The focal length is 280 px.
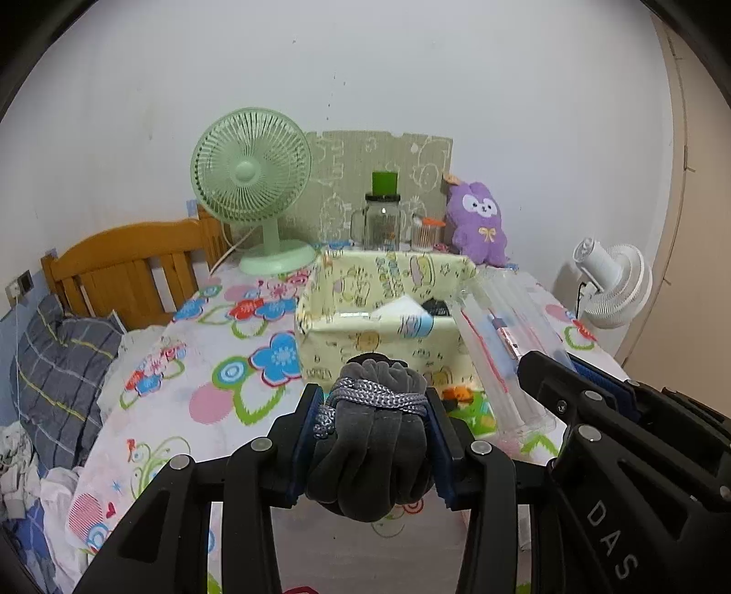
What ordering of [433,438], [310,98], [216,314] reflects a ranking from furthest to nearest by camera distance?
[310,98] > [216,314] > [433,438]

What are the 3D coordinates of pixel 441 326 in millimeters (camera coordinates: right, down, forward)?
(60, 6, 227)

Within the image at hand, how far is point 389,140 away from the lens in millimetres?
566

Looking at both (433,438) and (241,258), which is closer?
(433,438)

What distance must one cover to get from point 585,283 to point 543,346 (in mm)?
779

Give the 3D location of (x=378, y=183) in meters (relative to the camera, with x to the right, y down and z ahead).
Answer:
(0.021, -0.267, 0.507)

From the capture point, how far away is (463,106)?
51.5 cm

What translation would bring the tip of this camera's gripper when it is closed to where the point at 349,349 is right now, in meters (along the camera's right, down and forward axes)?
(-0.016, -0.009, 0.108)

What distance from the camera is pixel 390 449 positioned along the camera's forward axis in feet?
0.263

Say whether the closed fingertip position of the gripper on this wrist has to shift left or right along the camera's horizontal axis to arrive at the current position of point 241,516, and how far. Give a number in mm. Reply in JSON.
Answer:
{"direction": "left", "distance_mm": 28}

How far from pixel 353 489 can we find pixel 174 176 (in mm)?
806

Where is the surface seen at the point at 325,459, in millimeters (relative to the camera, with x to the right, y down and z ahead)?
(-13, 43, 79)

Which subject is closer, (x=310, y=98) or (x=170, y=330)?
(x=170, y=330)

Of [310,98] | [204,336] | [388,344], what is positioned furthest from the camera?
[310,98]

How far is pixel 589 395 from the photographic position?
70mm

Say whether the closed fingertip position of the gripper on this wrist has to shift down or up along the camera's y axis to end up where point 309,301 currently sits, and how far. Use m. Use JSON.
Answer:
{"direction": "up", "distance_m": 0.051}

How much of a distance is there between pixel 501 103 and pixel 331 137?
45.2cm

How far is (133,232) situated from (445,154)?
2.870 ft

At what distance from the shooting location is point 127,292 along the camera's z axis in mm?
658

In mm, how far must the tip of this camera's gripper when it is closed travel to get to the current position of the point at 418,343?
117

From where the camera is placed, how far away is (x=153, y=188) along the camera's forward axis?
538 mm

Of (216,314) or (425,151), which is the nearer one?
(216,314)

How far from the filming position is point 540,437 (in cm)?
22.7

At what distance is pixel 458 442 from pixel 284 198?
0.474 m

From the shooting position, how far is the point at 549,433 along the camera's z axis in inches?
9.05

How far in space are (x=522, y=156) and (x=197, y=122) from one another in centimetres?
85.2

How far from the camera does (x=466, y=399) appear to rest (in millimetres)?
242
